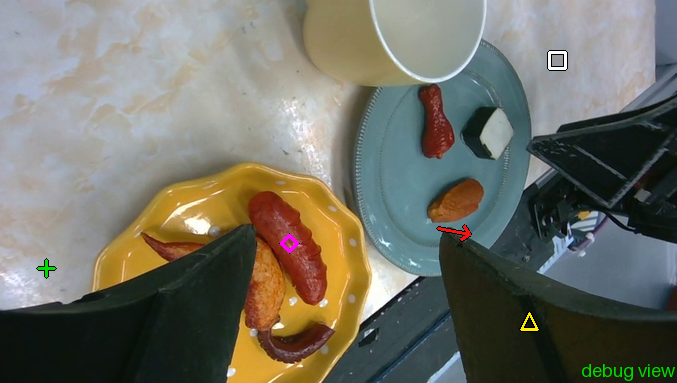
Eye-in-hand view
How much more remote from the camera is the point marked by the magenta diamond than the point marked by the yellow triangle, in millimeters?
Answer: 157 mm
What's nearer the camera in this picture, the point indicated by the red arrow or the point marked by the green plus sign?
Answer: the point marked by the green plus sign
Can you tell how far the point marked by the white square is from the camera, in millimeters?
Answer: 400 mm
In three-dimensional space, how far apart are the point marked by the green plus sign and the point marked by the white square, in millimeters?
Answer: 509 mm
